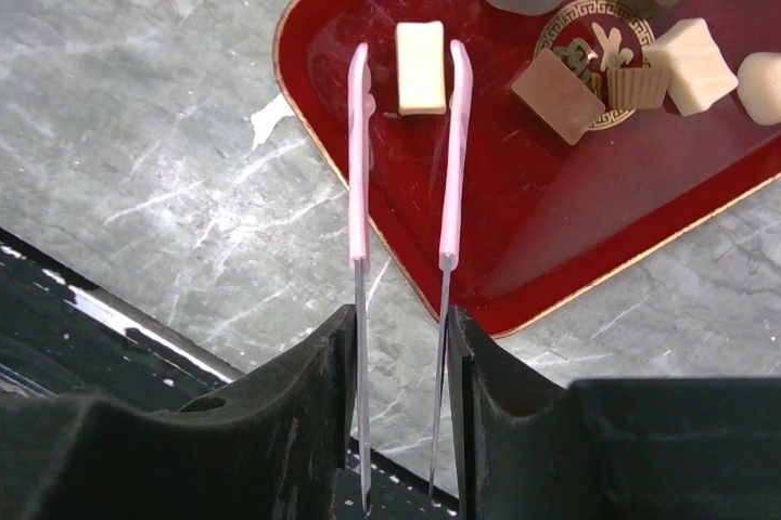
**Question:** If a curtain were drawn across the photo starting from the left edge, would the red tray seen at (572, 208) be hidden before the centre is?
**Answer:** no

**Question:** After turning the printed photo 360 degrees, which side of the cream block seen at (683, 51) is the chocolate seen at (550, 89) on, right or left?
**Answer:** left

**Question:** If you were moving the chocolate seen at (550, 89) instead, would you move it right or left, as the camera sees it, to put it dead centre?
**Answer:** left

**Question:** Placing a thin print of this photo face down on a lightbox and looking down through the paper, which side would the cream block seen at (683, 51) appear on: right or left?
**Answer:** left

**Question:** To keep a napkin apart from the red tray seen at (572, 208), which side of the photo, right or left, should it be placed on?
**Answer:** left

